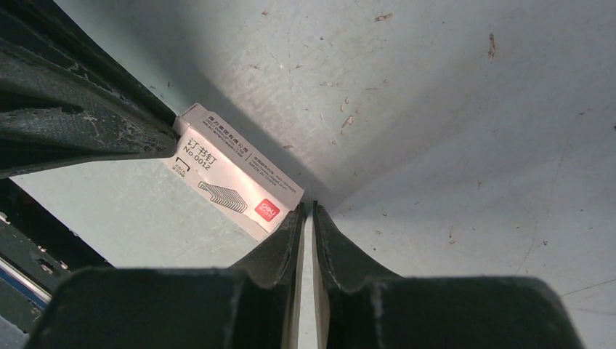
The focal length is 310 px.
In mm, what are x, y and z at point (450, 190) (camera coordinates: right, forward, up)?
(59, 132, -7)

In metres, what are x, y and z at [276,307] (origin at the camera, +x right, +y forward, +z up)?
(-0.005, 0.046, -0.020)

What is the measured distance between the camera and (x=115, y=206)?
180 mm

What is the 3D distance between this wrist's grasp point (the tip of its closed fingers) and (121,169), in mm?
102

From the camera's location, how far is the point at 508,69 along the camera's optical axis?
4.19 inches

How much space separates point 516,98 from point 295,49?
8.2 cm

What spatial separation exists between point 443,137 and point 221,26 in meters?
0.10

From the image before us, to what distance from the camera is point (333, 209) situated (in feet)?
0.49

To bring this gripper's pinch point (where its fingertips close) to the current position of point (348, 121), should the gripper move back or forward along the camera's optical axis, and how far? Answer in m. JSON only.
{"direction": "back", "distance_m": 0.023}

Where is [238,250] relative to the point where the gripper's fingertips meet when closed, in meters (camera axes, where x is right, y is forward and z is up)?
(-0.039, 0.026, -0.026)

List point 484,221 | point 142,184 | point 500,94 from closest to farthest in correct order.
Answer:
1. point 500,94
2. point 484,221
3. point 142,184

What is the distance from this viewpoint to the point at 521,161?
0.395 ft

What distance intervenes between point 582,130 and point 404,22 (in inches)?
2.94

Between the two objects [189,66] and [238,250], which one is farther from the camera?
[238,250]

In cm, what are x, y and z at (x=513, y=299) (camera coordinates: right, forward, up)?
(2.1, 3.2, -1.3)

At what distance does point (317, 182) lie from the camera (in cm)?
14.4

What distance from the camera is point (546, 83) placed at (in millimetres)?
106

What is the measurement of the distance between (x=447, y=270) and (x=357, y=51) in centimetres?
11.1

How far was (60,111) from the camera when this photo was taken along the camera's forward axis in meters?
0.10

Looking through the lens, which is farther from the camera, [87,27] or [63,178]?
[63,178]

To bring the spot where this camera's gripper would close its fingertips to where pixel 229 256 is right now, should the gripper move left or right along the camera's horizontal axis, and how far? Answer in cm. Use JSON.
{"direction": "left", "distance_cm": 4.5}

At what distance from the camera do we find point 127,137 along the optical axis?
0.11 meters

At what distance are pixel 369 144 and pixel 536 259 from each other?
0.09 meters

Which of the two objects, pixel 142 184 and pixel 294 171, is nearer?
pixel 294 171

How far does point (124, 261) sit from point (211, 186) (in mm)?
118

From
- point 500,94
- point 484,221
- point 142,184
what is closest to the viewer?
point 500,94

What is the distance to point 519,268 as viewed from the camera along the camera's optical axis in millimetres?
144
